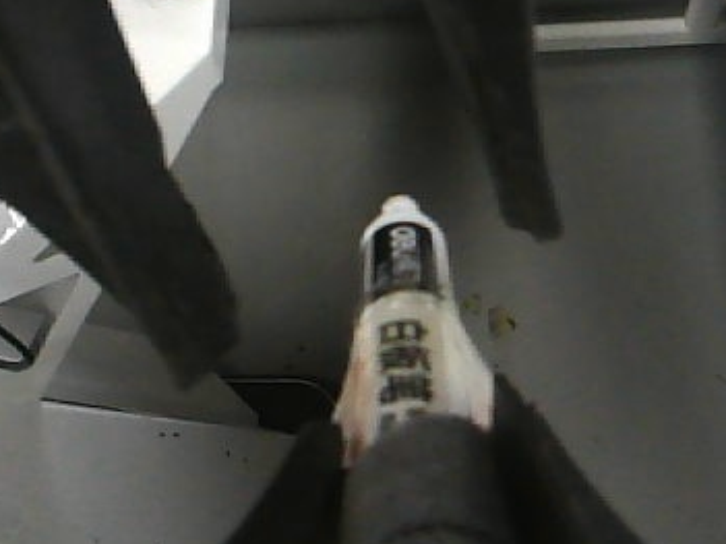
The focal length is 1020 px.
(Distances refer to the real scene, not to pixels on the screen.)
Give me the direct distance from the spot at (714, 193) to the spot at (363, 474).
Looks like 43.5 inches.
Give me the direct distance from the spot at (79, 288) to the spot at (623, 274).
Looks like 29.4 inches.
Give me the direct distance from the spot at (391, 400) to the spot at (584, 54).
Looks like 45.2 inches.
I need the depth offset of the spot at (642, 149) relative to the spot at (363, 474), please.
Looks like 41.5 inches.
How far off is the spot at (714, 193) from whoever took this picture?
Roughly 44.3 inches.
